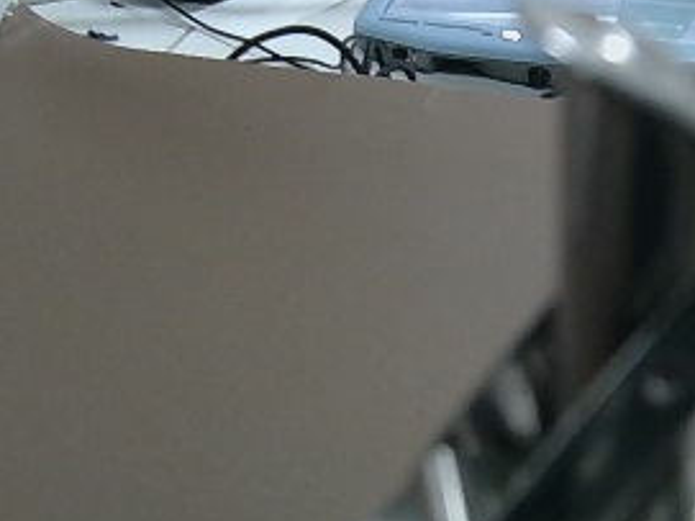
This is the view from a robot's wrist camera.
Of the two, point (603, 363) and point (421, 347), the one nearest the camera is point (603, 363).
